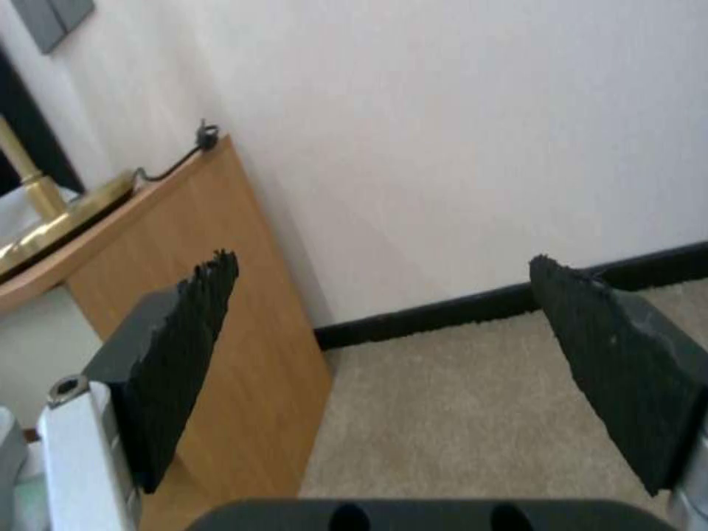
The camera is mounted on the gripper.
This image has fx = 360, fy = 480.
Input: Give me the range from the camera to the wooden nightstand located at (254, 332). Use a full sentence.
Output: From where the picture was taken, the wooden nightstand located at (254, 332) is about 606 millimetres away.
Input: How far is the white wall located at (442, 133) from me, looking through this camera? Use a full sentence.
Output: The white wall located at (442, 133) has a depth from the camera of 573 millimetres.
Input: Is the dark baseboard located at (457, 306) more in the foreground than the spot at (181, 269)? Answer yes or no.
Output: No
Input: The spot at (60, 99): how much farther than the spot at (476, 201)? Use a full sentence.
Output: How much farther the spot at (60, 99) is than the spot at (476, 201) from the camera: 120 millimetres.
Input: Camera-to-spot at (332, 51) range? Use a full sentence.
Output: Relative to the camera, the spot at (332, 51) sits at a depth of 559 millimetres.
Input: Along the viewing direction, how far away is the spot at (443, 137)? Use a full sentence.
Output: The camera is separated from the spot at (443, 137) by 576 millimetres.
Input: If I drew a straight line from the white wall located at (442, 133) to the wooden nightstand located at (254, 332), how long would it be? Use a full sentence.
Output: Going straight from the white wall located at (442, 133) to the wooden nightstand located at (254, 332) covers 393 millimetres.
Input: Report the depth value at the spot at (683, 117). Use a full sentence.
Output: The spot at (683, 117) appears at a camera distance of 484 millimetres.
